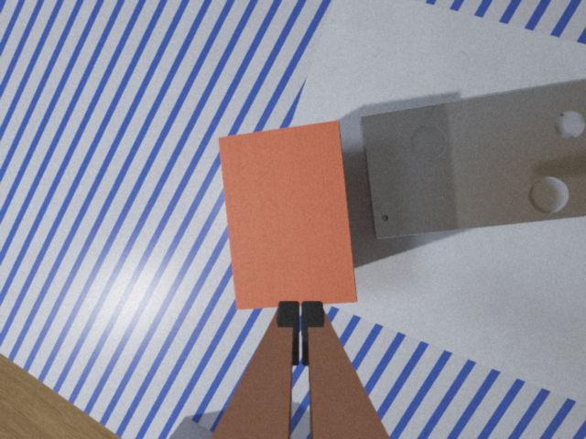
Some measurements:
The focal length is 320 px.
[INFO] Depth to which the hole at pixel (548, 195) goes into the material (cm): 0.5
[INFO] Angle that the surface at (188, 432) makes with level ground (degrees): 90
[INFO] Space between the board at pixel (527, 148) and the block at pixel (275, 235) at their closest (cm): 2.1
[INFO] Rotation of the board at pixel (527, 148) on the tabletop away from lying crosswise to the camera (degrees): 7
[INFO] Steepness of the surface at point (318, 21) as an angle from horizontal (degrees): 0
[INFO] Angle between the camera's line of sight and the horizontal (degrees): 82
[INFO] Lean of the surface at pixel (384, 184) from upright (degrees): 90
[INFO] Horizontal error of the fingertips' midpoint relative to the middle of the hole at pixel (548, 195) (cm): 18.1
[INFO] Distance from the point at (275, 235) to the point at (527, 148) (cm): 21.3
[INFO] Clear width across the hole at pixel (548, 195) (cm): 2.8
